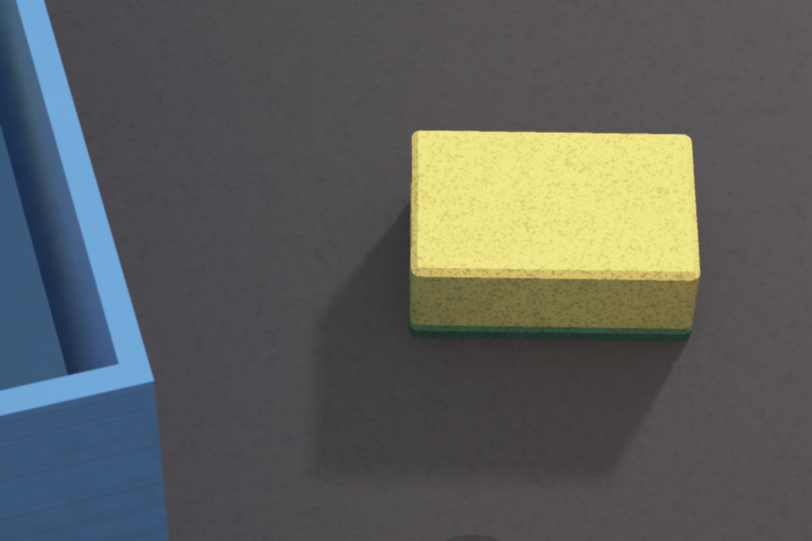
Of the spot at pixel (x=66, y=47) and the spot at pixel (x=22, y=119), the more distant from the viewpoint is the spot at pixel (x=66, y=47).
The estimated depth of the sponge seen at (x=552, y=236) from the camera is 37 in.
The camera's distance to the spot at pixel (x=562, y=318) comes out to 37 in.
